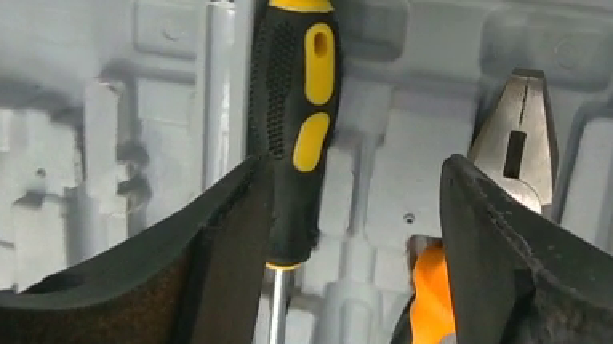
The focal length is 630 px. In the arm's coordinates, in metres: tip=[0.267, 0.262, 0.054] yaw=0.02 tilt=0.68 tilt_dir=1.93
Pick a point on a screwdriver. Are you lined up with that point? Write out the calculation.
Screwdriver: pixel (293, 79)
Spot straight below the gripper: (388, 127)
Offset right in the image ≈ -0.025 m
Offset up in the image ≈ 0.015 m
Image right, in the arm's axes = (cos(yaw), sin(yaw)) = (cos(0.02), sin(0.02)) = (1.000, 0.020)
Image up, in the arm's axes = (-sin(yaw), cos(yaw)) = (-0.020, 1.000)
Move = offset right × image right + offset up × image up = -0.025 × (1.000, 0.020) + 0.015 × (-0.020, 1.000) = (-0.025, 0.014) m
Goal = tip + move = (0.267, 0.262) + (-0.025, 0.014) = (0.242, 0.276) m
Length of the move = √((-0.025)² + 0.014²) = 0.029 m
Lined up (within 0.02 m)? 0.029 ≥ 0.02, so no
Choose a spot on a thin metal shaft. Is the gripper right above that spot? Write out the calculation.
Thin metal shaft: pixel (282, 276)
Spot straight below the gripper: (388, 127)
Offset right in the image ≈ -0.034 m
Offset up in the image ≈ -0.052 m
Image right, in the arm's axes = (cos(yaw), sin(yaw)) = (cos(0.02), sin(0.02)) = (1.000, 0.020)
Image up, in the arm's axes = (-sin(yaw), cos(yaw)) = (-0.020, 1.000)
Move = offset right × image right + offset up × image up = -0.034 × (1.000, 0.020) + (-0.052) × (-0.020, 1.000) = (-0.033, -0.053) m
Goal = tip + move = (0.267, 0.262) + (-0.033, -0.053) = (0.234, 0.209) m
Length of the move = √((-0.033)² + (-0.053)²) = 0.062 m
Lined up (within 0.02 m)? 0.062 ≥ 0.02, so no
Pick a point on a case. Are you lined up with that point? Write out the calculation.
Case: pixel (72, 74)
Spot straight below the gripper: (388, 127)
Offset right in the image ≈ -0.120 m
Offset up in the image ≈ 0.006 m
Image right, in the arm's axes = (cos(yaw), sin(yaw)) = (cos(0.02), sin(0.02)) = (1.000, 0.020)
Image up, in the arm's axes = (-sin(yaw), cos(yaw)) = (-0.020, 1.000)
Move = offset right × image right + offset up × image up = -0.120 × (1.000, 0.020) + 0.006 × (-0.020, 1.000) = (-0.120, 0.004) m
Goal = tip + move = (0.267, 0.262) + (-0.120, 0.004) = (0.147, 0.266) m
Length of the move = √((-0.120)² + 0.004²) = 0.120 m
Lined up (within 0.02 m)? 0.120 ≥ 0.02, so no
